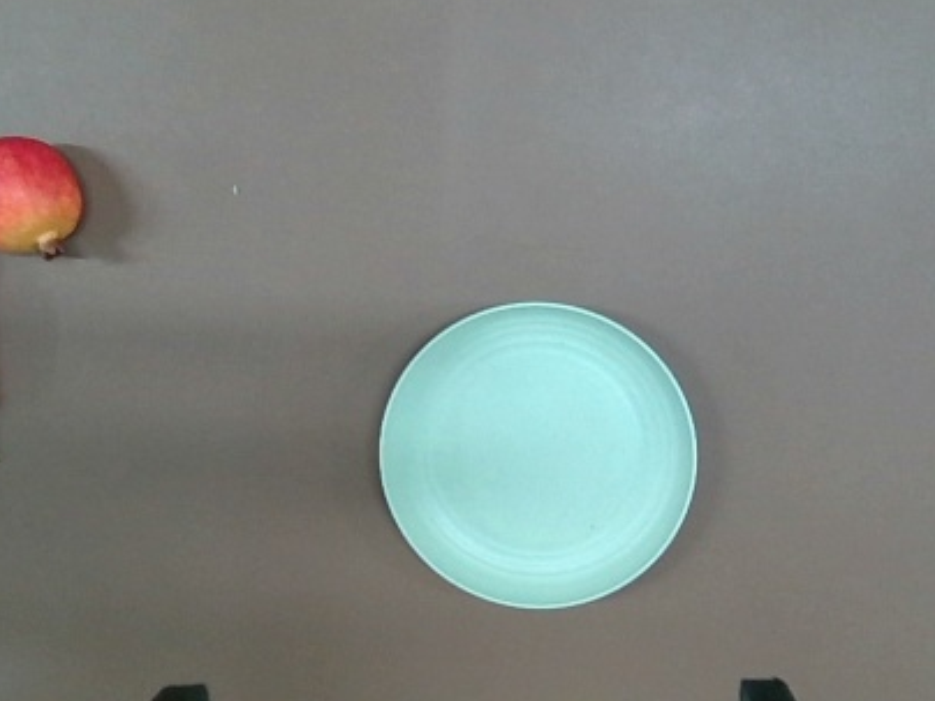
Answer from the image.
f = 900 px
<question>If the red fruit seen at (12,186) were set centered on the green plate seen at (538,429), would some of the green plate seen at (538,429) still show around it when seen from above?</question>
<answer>yes</answer>
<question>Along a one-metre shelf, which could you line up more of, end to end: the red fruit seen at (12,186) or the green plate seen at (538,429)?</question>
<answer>the red fruit</answer>
